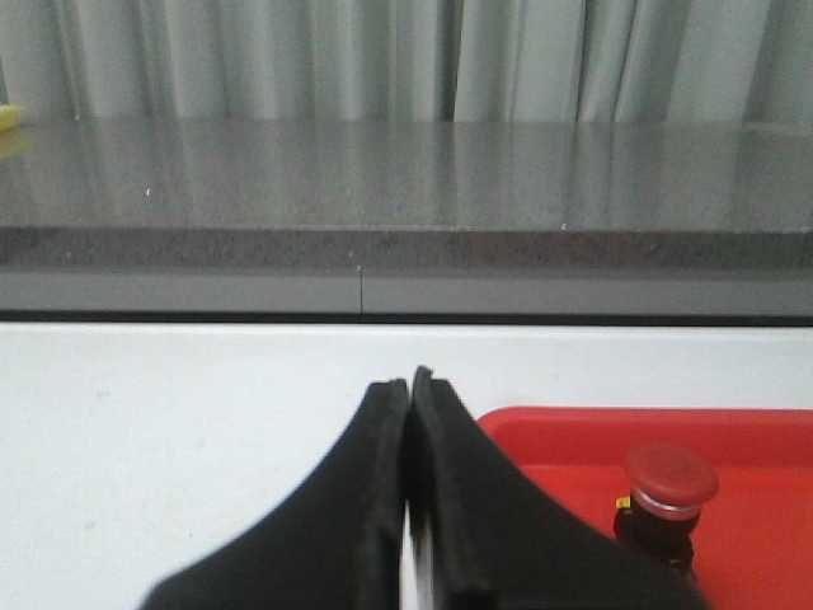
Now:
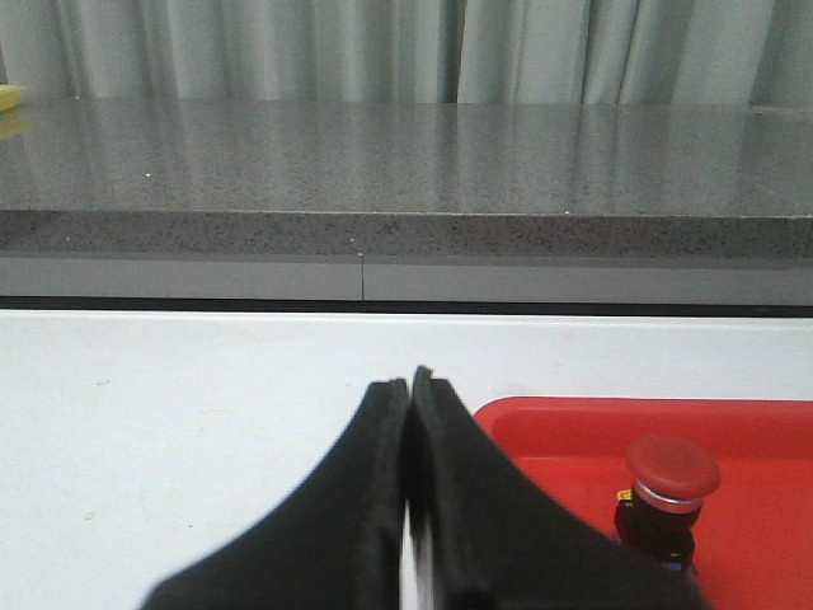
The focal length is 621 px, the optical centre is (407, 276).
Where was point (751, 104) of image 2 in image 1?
[744, 122]
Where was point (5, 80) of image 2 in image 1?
[6, 100]
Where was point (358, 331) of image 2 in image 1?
[357, 344]
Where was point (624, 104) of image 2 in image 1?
[618, 123]
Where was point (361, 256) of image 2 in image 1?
[360, 269]
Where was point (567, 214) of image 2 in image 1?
[563, 228]
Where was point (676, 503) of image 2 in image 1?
[674, 511]
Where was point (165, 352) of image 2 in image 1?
[165, 366]
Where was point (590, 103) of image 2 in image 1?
[584, 121]
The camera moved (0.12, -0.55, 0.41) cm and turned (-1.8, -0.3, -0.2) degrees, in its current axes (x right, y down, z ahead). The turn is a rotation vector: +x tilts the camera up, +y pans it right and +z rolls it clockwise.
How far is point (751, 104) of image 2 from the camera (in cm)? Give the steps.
Same point in image 1: (744, 122)
Lens distortion: small
With the camera's turn undone = (744, 122) rotated by (1.8, 0.3, 0.2) degrees = (752, 102)
Parallax in y = 102 − 104 = -2 px, too small to triangulate
Depth ≈ 107.7 cm
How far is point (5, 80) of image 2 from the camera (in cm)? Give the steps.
Same point in image 1: (6, 100)
Lens distortion: small
With the camera's turn undone = (6, 100) rotated by (1.8, 0.3, 0.2) degrees = (7, 78)
Parallax in x = 7 − 5 = 2 px, too small to triangulate
Depth ≈ 104.0 cm
